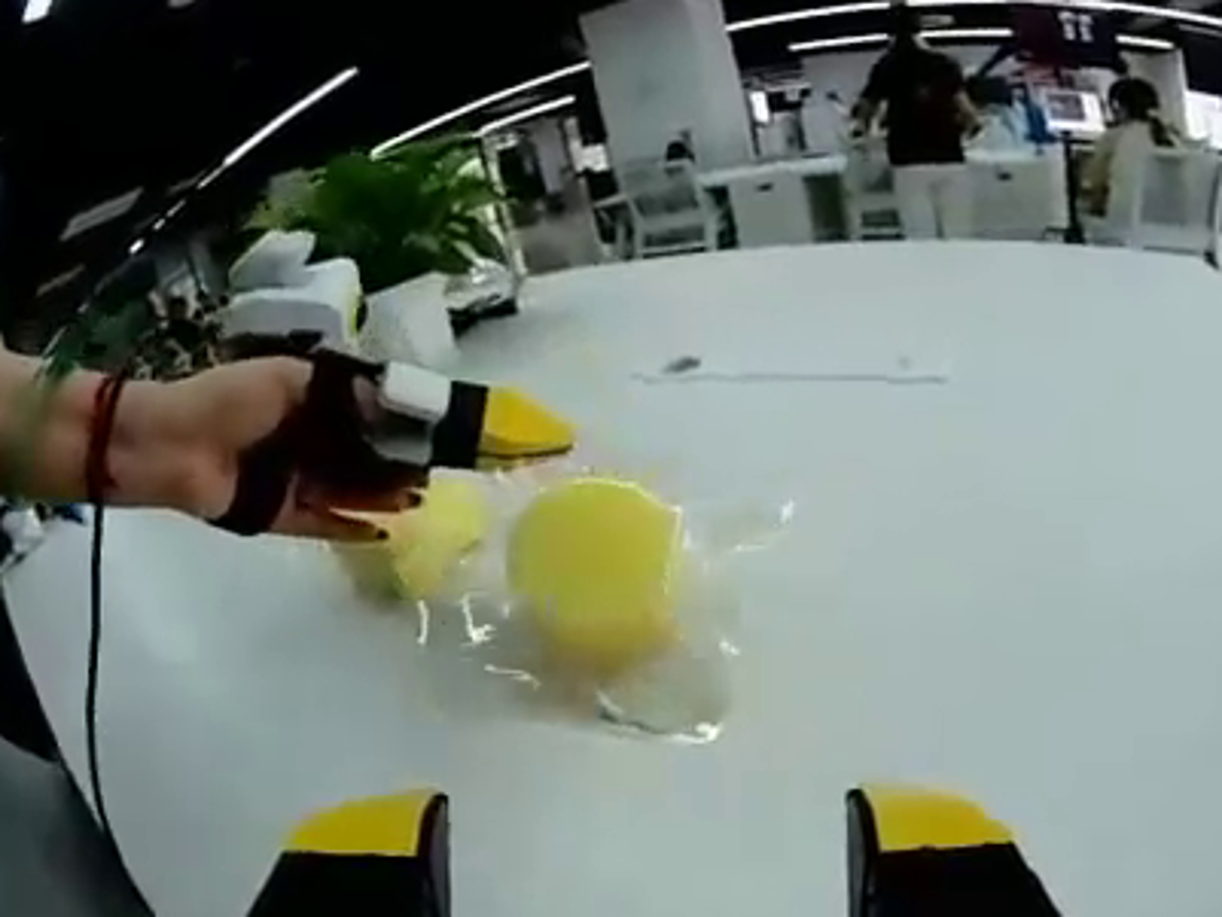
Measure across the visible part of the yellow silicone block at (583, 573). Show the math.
Real span ~ 8.0 cm
Edge pixels: (506, 565), (675, 583)
Span in the image = sqrt((675 - 506)**2 + (583 - 565)**2) = 170 px
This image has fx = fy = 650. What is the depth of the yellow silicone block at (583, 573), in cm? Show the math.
Depth = focal length * real span / span in the image = 650 * 8.0 / 170 = 30.6 cm
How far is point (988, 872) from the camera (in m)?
0.069
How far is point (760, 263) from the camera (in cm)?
96.7
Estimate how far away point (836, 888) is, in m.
0.178
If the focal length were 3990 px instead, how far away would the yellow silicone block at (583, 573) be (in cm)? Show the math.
Depth = focal length * real span / span in the image = 3990 * 8.0 / 170 = 187.8 cm
